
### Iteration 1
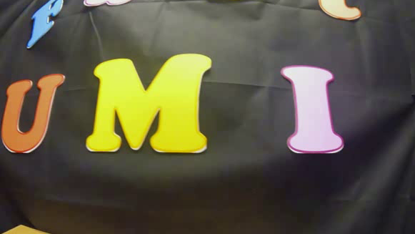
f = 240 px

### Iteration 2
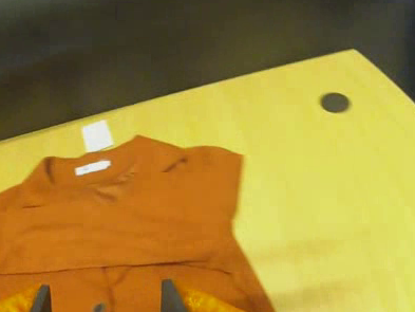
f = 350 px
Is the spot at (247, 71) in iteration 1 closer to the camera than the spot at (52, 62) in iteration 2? No.

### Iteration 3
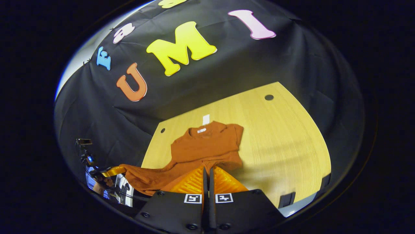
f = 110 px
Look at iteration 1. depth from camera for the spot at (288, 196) 0.598 metres.
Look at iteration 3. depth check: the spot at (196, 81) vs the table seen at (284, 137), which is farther The spot at (196, 81).
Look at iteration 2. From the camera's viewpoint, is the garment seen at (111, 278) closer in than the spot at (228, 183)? Yes.
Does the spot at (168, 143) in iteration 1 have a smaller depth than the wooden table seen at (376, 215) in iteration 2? No.
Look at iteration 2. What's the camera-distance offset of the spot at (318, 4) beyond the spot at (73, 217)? 0.127 metres.
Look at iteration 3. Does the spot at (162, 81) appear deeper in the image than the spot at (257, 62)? Yes.
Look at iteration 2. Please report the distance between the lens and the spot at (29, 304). 0.115 metres.
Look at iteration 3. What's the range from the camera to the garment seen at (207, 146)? 0.487 metres.
